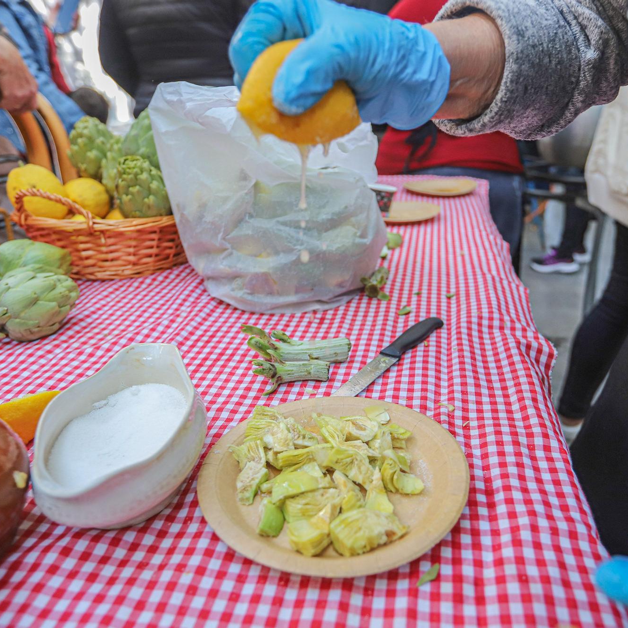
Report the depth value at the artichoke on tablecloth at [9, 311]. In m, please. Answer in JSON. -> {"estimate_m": 0.677}
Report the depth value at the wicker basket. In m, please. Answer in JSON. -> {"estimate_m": 0.839}
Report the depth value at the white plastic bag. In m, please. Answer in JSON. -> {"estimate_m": 0.762}
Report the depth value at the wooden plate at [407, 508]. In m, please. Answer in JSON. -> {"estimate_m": 0.463}
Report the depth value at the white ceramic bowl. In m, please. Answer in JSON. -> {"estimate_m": 0.420}
